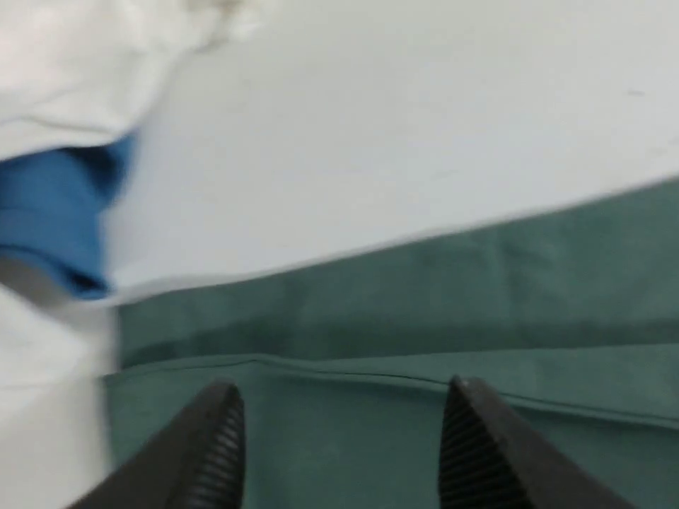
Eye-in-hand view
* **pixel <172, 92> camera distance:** 25.5cm
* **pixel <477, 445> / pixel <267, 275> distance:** 15.2cm
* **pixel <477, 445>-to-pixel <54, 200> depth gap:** 12.4cm
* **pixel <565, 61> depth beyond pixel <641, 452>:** 4.9cm
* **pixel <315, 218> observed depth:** 24.0cm
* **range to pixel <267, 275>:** 23.8cm
